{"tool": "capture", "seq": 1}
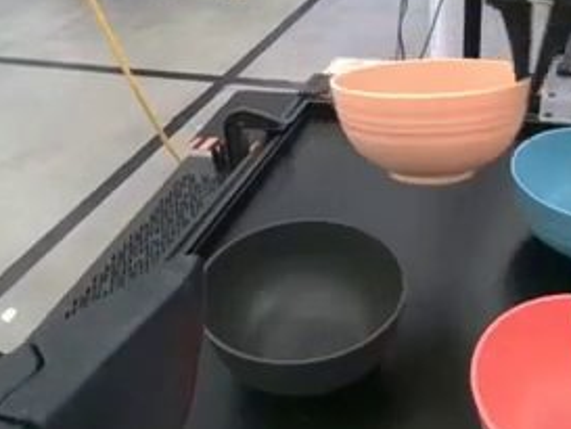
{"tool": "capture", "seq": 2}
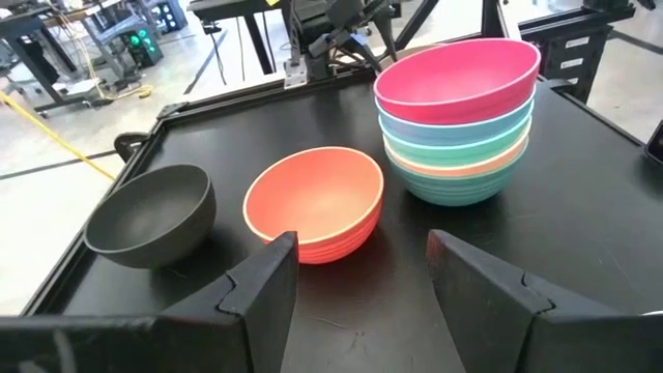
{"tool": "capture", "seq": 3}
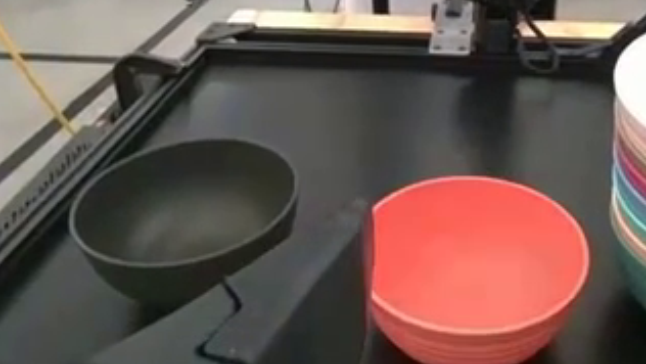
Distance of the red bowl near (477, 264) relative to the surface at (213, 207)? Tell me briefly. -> ~0.212 m
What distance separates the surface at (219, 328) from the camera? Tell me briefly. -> Depth: 0.069 m.
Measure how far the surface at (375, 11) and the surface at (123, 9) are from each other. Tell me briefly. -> roughly 1.868 m
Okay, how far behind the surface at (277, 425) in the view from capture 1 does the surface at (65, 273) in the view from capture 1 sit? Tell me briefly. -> 1.577 m farther.
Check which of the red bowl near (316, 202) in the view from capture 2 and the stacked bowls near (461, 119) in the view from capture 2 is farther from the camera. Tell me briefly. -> Probably the red bowl.
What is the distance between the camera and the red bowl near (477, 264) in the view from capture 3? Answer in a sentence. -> I'd estimate 0.476 m.
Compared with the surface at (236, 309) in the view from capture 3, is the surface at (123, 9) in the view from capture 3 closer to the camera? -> no
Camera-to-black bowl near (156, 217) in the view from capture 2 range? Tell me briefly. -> Roughly 0.446 m from the viewpoint.
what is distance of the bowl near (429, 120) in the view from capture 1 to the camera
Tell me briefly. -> Close to 0.432 m.
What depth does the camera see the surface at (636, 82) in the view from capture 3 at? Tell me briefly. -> Roughly 0.358 m from the viewpoint.
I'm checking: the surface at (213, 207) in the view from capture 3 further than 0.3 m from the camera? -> yes
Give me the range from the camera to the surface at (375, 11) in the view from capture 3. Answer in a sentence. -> The surface at (375, 11) in the view from capture 3 sits about 2.203 m away.
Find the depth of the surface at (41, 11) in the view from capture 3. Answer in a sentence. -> I'd estimate 3.635 m.
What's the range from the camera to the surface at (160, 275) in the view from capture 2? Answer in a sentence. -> It's about 0.413 m away.
